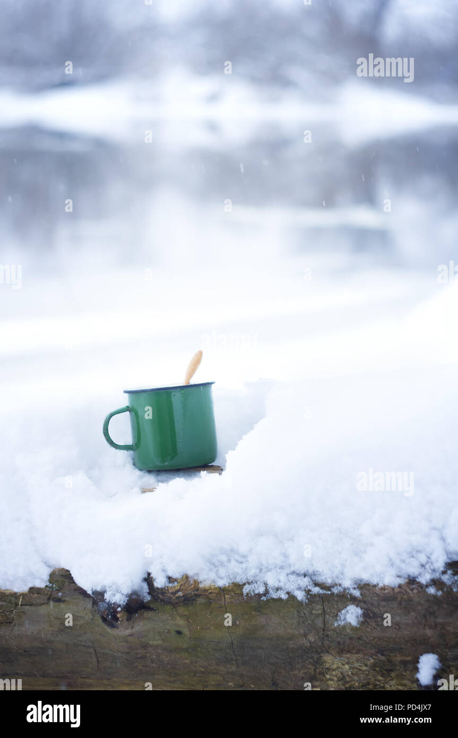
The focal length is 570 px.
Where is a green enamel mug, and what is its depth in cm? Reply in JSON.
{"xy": [170, 427], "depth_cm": 53.6}
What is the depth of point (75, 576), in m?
0.463
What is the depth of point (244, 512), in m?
0.457
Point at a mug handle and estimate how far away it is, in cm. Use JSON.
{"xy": [107, 435], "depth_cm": 54.5}
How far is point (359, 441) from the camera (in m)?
0.489
